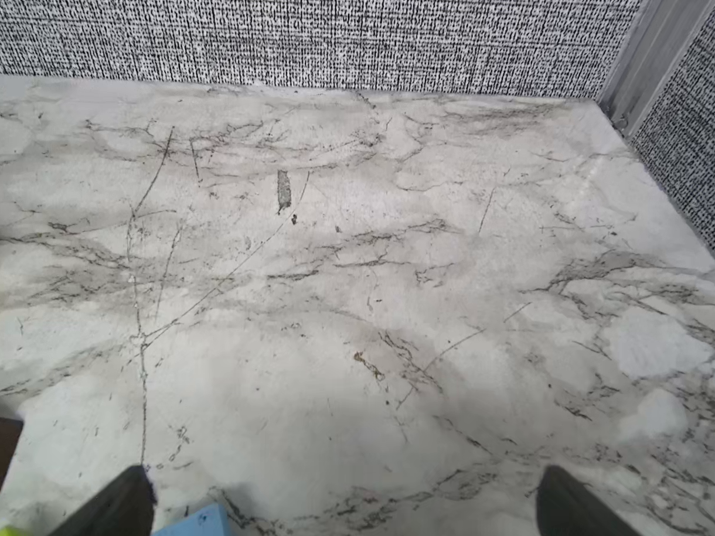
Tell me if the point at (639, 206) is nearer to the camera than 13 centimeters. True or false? false
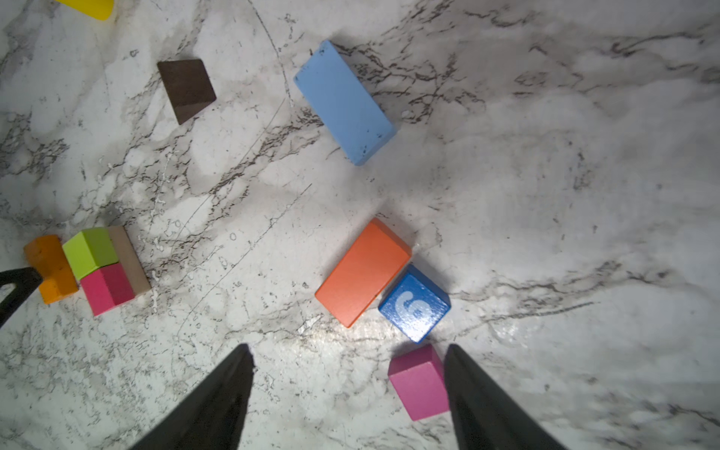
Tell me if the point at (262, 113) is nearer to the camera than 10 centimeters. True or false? false
